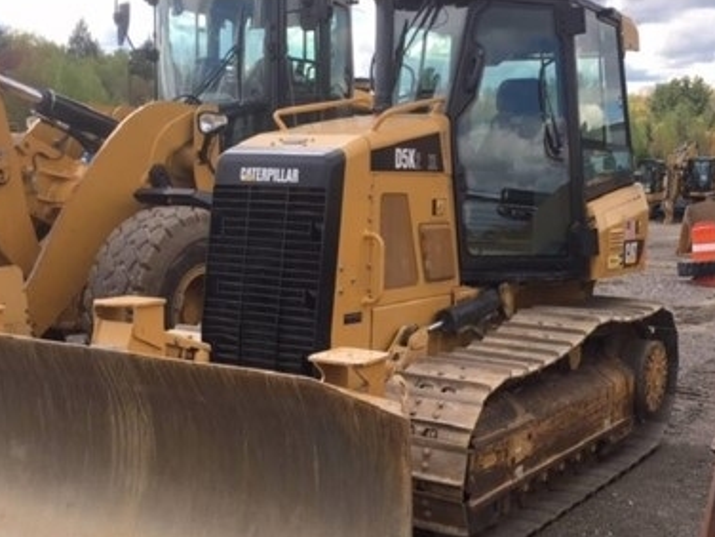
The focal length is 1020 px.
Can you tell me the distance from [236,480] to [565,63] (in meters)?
3.17

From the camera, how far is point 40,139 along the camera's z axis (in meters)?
7.15

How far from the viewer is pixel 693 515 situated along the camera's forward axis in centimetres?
503

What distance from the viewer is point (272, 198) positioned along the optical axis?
4.93 meters

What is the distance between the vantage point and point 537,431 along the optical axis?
4888 mm

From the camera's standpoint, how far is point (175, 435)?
4.02 metres

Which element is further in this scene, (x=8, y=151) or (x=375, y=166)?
(x=8, y=151)

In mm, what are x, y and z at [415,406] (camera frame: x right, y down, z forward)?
(256, 610, 4471)

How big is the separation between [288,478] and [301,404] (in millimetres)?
323

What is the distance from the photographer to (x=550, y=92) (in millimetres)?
5731

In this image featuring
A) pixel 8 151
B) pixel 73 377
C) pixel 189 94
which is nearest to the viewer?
pixel 73 377

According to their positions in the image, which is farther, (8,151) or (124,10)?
(124,10)

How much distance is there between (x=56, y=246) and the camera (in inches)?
265

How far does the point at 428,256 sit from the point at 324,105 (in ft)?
3.69

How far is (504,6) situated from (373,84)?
33.5 inches

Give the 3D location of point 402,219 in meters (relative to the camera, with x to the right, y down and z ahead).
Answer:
(0.23, -0.24, 5.14)

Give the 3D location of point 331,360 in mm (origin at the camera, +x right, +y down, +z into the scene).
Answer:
(-92, 335, 3695)

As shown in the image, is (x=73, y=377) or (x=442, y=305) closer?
(x=73, y=377)

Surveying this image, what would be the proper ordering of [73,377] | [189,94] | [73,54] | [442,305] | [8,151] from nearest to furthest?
1. [73,377]
2. [442,305]
3. [8,151]
4. [189,94]
5. [73,54]

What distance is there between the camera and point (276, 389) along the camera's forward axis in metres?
3.61

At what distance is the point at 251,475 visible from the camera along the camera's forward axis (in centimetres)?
382

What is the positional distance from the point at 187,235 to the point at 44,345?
7.63 ft

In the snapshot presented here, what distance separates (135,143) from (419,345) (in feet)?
9.56
